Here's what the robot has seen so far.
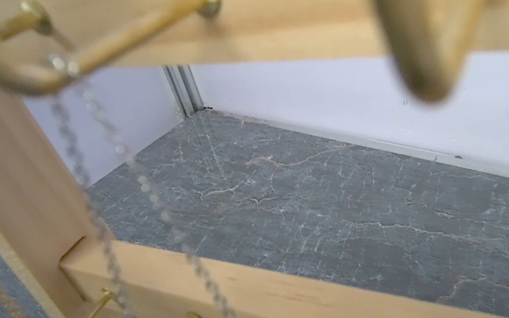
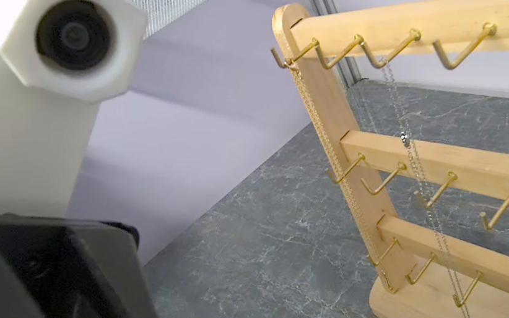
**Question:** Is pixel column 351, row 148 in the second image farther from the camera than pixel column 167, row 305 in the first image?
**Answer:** yes

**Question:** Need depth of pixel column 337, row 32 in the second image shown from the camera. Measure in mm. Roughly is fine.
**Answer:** 250

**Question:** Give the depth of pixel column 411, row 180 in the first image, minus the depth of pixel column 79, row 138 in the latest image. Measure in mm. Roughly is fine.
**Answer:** 301

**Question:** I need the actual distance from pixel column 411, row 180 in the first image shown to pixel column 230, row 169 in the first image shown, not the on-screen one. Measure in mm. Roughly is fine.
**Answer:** 228

